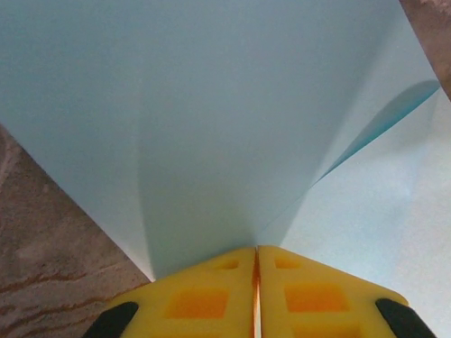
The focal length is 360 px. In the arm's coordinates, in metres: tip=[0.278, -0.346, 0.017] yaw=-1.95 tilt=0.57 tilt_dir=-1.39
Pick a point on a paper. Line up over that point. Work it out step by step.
Paper: at (181, 50)
Going straight down, the gripper lands at: (252, 263)
Offset right in the image: about -0.018 m
Offset up in the image: about 0.054 m
Image right, in the arm's axes = (cos(yaw), sin(yaw)) = (cos(-1.95), sin(-1.95)) = (-0.370, -0.929)
Image up, in the arm's axes = (-sin(yaw), cos(yaw)) = (0.929, -0.370)
Move = offset right * image right + offset up * image up = -0.018 * (-0.370, -0.929) + 0.054 * (0.929, -0.370) = (0.057, -0.003) m
Target = tip + move = (0.278, -0.346) + (0.057, -0.003) = (0.335, -0.349) m
Distance to move = sqrt(0.057^2 + (-0.003)^2) = 0.057 m
Lined up already (within 0.02 m)? 0.057 >= 0.02, so no
